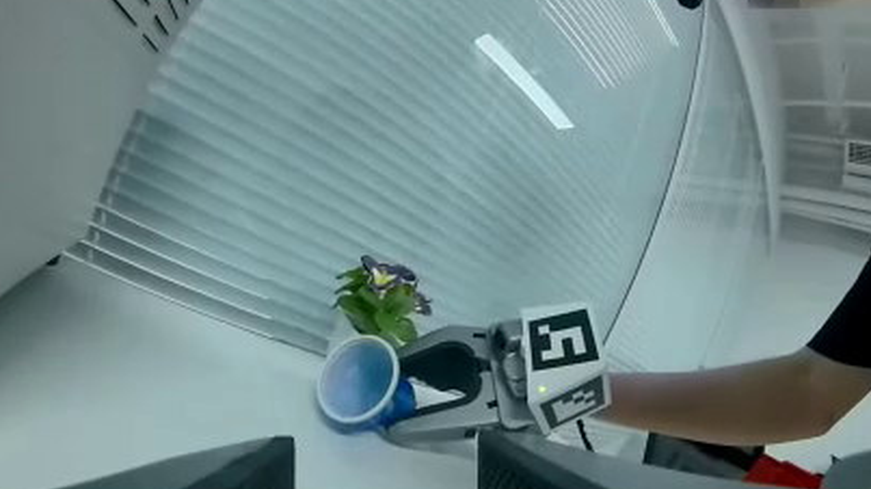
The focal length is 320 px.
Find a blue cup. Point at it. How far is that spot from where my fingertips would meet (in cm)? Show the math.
Where the fingertips would meet: pixel (421, 426), depth ≈ 11.0 cm
Blue cup: pixel (364, 392), depth ≈ 27.2 cm
Forward = object depth - fingertip depth = 27.2 - 11.0 = 16.2 cm
Right of the fingertips ≈ -3.8 cm
Down from the fingertips ≈ 4.7 cm
Total distance = √(forward² + right² + down²) = √(16.2² + (-3.8)² + 4.7²) = 17.3 cm
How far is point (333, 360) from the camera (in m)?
0.273
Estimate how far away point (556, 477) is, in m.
0.059
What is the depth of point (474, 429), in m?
0.259
